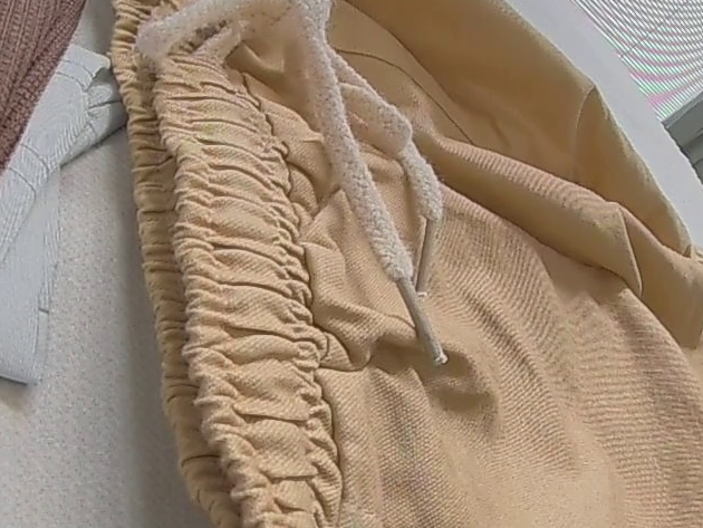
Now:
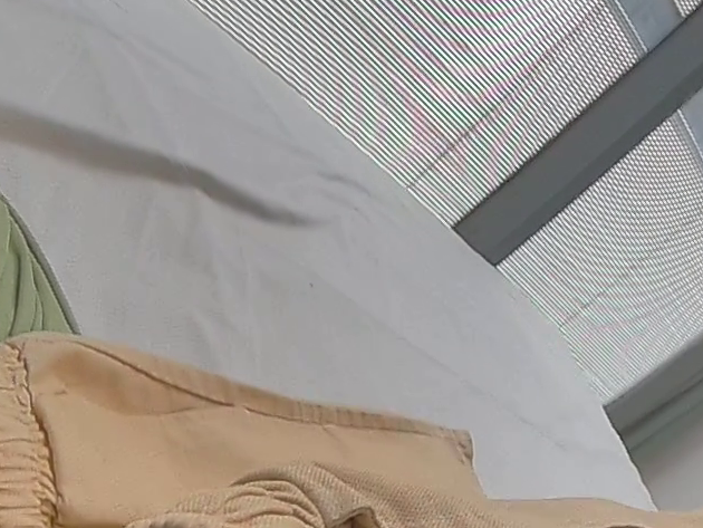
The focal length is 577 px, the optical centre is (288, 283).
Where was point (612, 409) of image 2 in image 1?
[668, 127]
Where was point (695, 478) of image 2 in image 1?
out of view
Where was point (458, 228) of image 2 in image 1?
out of view
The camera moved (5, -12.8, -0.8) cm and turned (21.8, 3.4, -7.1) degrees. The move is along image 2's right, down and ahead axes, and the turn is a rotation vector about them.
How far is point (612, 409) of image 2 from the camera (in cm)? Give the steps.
Match in image 1: (668, 127)
Lens distortion: too large to triangulate
Estimated depth: about 186.6 cm
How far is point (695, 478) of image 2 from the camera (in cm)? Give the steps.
Match in image 1: out of view, so can't triangulate
Estimated depth: about 167.0 cm
